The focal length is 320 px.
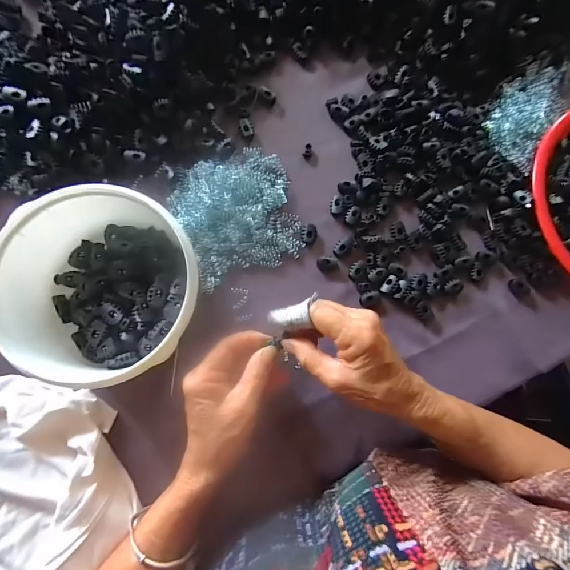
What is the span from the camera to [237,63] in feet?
1.217

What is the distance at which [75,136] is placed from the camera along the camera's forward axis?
0.316 meters

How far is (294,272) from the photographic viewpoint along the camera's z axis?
35.0 centimetres

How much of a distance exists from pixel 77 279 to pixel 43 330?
0.186 feet

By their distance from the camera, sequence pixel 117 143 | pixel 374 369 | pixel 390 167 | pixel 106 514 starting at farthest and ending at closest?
1. pixel 390 167
2. pixel 117 143
3. pixel 106 514
4. pixel 374 369

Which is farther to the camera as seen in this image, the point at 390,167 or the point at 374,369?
the point at 390,167

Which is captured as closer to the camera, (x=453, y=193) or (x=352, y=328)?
(x=352, y=328)

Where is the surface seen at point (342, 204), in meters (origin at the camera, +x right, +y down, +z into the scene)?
(0.064, -0.090, 0.359)

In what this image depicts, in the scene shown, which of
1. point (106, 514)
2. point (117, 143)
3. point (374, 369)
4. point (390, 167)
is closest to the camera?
point (374, 369)

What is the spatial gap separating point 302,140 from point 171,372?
297mm

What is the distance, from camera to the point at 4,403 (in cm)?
27.9

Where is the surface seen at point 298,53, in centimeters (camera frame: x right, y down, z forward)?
(1.6, -27.4, 38.3)

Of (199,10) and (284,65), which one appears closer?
(199,10)

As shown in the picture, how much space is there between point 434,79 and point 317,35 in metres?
0.150

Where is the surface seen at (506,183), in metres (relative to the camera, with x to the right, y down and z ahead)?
(0.256, -0.118, 0.373)

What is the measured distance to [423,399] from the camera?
0.821ft

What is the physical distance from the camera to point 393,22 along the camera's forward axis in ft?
1.261

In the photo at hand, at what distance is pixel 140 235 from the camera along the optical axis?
12.52 inches

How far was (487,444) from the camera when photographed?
0.259 m

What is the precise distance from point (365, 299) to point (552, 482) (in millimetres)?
201

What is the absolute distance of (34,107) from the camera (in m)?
0.305

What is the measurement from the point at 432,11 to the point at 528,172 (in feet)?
0.702
